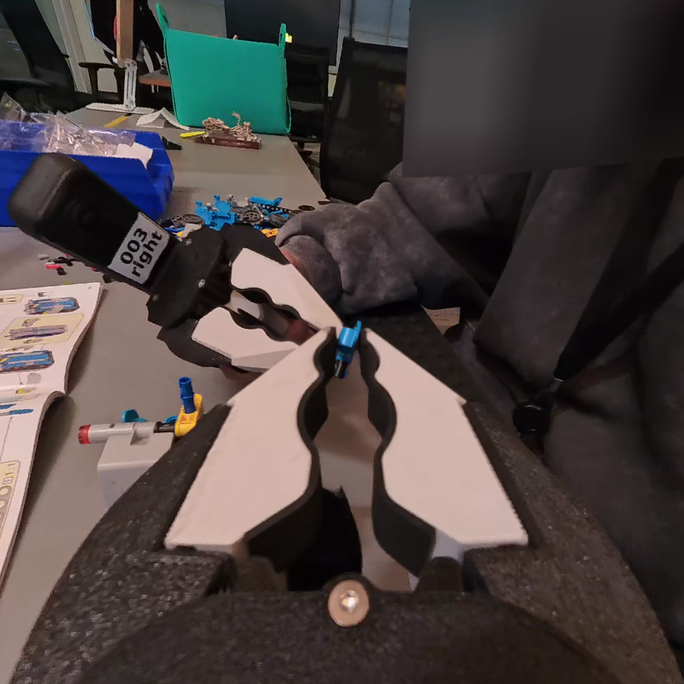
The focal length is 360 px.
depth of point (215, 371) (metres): 0.35
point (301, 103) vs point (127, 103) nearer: point (127, 103)
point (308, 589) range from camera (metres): 0.20
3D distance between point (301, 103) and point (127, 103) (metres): 2.11
